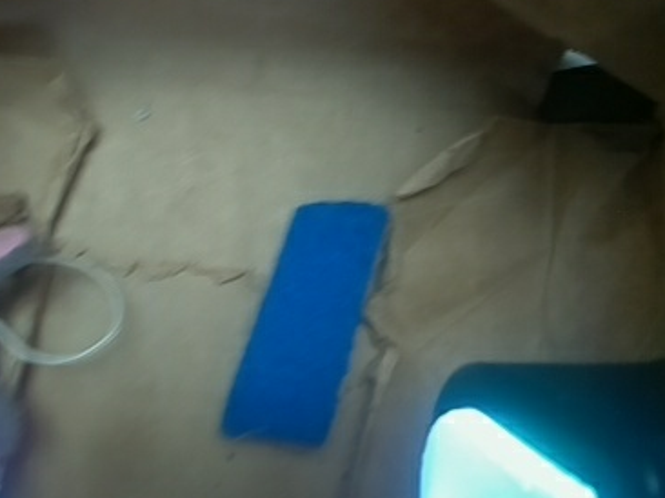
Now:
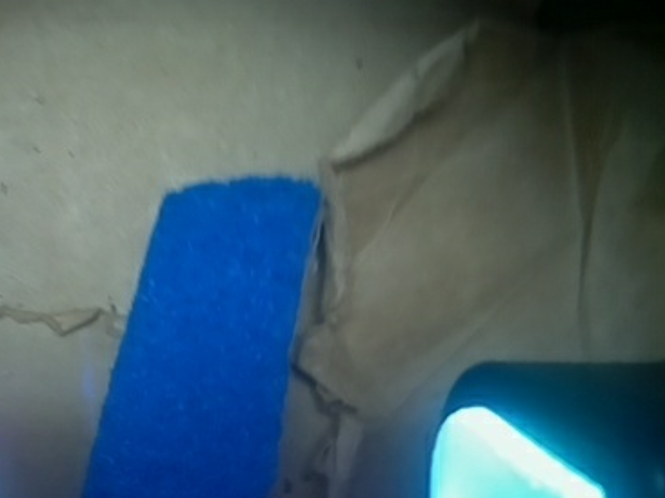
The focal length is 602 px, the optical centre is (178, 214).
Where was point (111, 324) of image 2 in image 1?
[251, 280]
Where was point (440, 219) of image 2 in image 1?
[459, 234]
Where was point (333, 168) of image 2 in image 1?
[397, 199]
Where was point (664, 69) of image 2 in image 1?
[610, 157]
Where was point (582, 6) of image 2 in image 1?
[566, 109]
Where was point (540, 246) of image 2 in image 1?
[522, 256]
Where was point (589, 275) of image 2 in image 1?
[551, 278]
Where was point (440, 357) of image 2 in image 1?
[450, 318]
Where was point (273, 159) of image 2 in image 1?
[359, 187]
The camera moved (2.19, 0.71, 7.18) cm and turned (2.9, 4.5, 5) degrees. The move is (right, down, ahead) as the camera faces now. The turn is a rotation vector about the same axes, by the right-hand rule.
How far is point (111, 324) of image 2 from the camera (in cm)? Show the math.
Same point in image 1: (251, 280)
Lens distortion: small
With the camera's turn undone = (251, 280) rotated by (-2.9, -4.5, -5) degrees = (211, 306)
Shift in x = 211 - 111 = 100 px
Pixels from centre = 211 - 178 = 33 px
Depth = (focal length * move right - pixels from centre * move ahead) / shift = (602 * 2.19 - 33 * 7.18) / 100 = (1318.38 - 236.94) / 100 = 1081.44 / 100 = 10.8 cm
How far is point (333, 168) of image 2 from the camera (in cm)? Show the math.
Same point in image 1: (397, 199)
Lens distortion: small
With the camera's turn undone = (397, 199) rotated by (-2.9, -4.5, -5) degrees = (344, 213)
Shift in y = 213 - 168 = 45 px
Pixels from centre = 213 - 214 = -1 px
Depth = (focal length * move down - pixels from centre * move ahead) / shift = (602 * 0.71 - (-1) * 7.18) / 45 = (427.42 - (-7.18)) / 45 = 434.6 / 45 = 9.7 cm
